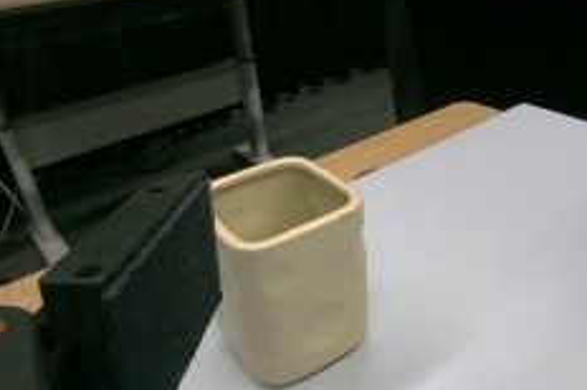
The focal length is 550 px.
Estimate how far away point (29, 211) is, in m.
1.56
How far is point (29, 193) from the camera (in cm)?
153.2
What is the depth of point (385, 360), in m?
0.35
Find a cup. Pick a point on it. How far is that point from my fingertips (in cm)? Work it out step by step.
Where the fingertips would meet: at (398, 207), depth ~ 10.8 cm
Cup: at (289, 315), depth ~ 29.8 cm
Forward = object depth - fingertip depth = 29.8 - 10.8 = 19.0 cm
Right of the fingertips ~ -5.1 cm
Down from the fingertips ~ 5.0 cm
Total distance = sqrt(forward**2 + right**2 + down**2) = sqrt(19.0**2 + (-5.1)**2 + 5.0**2) = 20.3 cm
